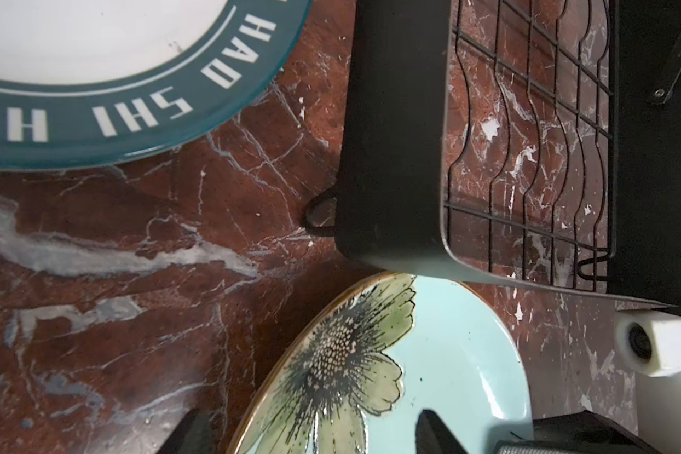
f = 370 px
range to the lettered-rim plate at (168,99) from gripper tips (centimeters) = 10
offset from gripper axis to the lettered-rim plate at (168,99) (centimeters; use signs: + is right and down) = -5, -7
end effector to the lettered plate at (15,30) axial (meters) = 0.06
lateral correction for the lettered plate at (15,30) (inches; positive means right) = -3
